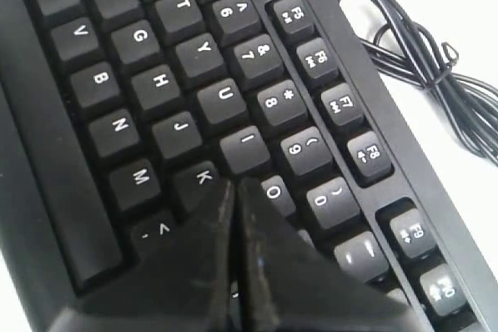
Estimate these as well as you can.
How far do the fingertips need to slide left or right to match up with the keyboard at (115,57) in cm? 4.2 left
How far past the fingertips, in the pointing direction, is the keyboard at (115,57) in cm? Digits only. 4.4
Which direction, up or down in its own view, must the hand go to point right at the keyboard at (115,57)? up
